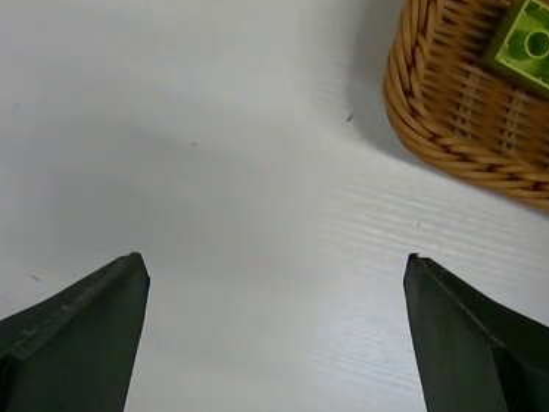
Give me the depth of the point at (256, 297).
12.4 inches
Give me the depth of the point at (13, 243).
12.4 inches
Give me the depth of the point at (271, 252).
12.2 inches
